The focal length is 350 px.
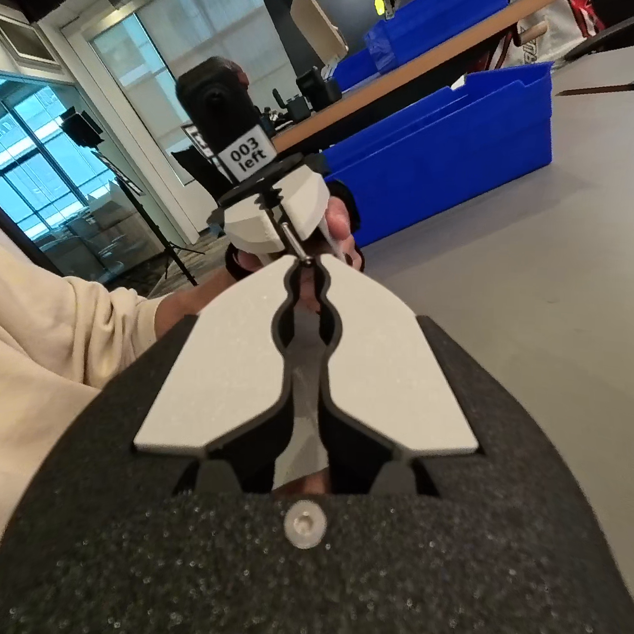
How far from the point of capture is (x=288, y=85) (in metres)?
4.03

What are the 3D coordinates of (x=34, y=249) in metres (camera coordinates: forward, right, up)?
(0.672, -0.566, 0.141)

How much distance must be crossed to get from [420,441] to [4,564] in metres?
0.07

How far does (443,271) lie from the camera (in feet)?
1.05

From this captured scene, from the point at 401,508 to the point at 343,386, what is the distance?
0.088 ft

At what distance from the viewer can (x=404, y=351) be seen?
0.279 feet

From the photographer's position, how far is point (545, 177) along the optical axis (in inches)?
14.37

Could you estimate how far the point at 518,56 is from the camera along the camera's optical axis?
1004 mm

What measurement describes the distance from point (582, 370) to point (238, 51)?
5.02 meters

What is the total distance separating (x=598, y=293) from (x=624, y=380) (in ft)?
0.23

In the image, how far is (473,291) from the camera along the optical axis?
0.919 feet

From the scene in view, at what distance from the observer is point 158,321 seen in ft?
1.34

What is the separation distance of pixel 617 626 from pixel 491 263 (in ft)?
0.94

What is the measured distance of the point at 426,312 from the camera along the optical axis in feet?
0.94

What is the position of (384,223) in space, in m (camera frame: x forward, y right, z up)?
(0.419, 0.083, 0.120)

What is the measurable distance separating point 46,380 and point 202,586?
0.37m

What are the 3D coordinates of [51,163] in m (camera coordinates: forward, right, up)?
(4.007, -3.252, 1.910)

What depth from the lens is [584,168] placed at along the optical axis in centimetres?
34.4
